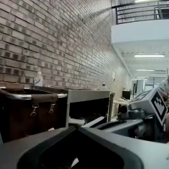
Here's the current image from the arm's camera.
Depth to the dark brown case at 28,105, please.
0.4 m
Which is further off, point 136,9 or point 52,38?
point 136,9
What's the camera's distance to point 152,1?
2.5 m
What's the z-distance of point 144,110 from the camera?
0.2 m
If I'm looking through this camera, how far away is point 139,19?
2.9 m
Estimate, in the real 3D scene, the distance from point 139,19 to the dark brown case at 28,105.
3.9 m
Please report the distance between the lens and point 87,27.
1.7 m
